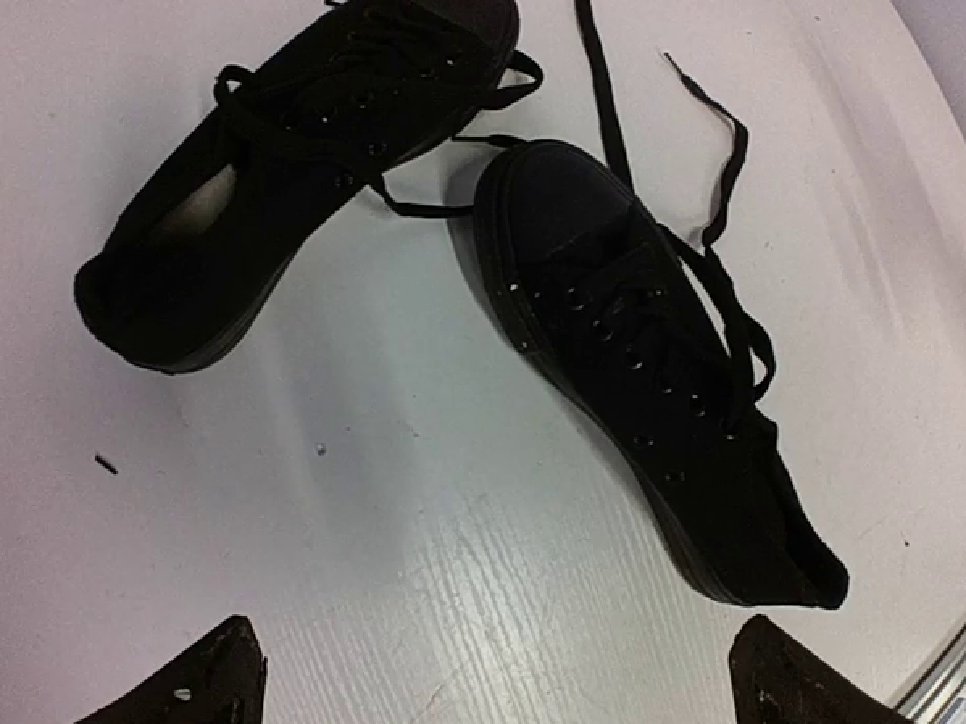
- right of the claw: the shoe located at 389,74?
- No.
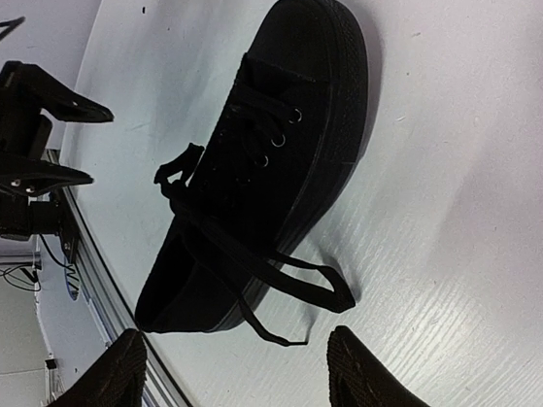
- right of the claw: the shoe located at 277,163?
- Yes.
